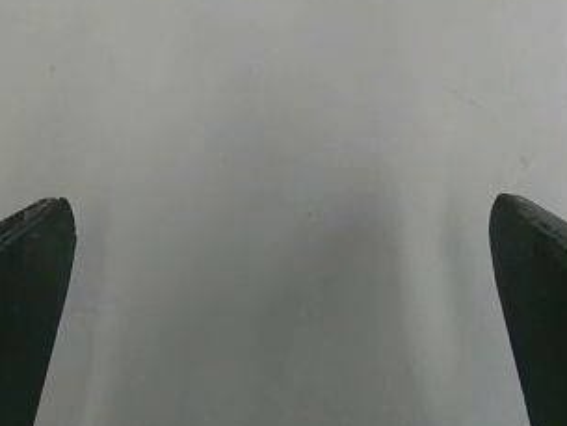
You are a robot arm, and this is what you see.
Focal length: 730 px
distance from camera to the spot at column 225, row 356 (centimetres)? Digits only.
18.1

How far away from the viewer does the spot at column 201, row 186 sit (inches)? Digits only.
7.6

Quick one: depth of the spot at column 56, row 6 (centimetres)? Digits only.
21.0

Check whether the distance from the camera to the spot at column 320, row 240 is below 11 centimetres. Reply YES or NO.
NO

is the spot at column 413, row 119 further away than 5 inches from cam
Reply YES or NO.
YES

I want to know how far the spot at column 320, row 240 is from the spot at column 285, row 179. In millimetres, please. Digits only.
19

